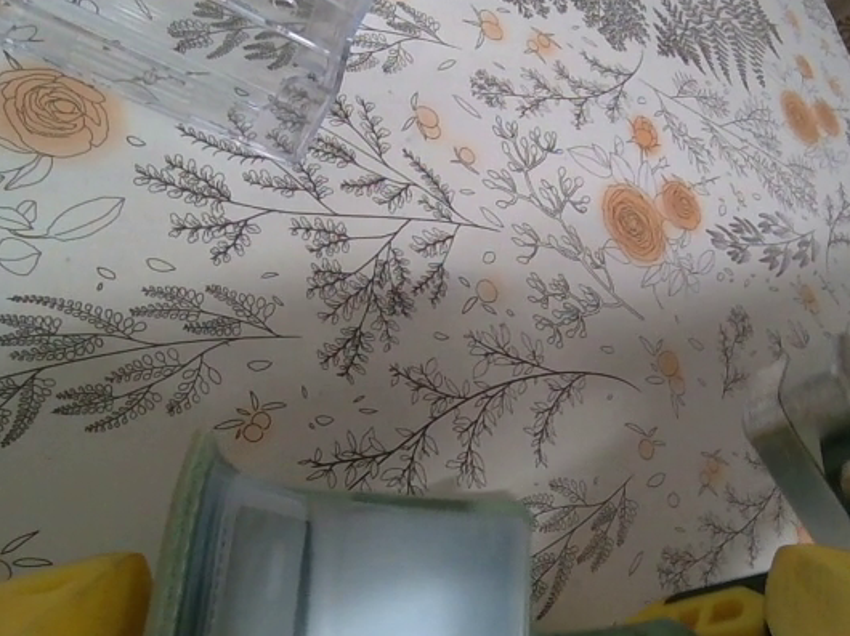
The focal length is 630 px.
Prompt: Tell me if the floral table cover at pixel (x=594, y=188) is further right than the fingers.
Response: Yes.

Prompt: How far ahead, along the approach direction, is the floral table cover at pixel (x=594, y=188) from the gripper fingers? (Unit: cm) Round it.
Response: 21

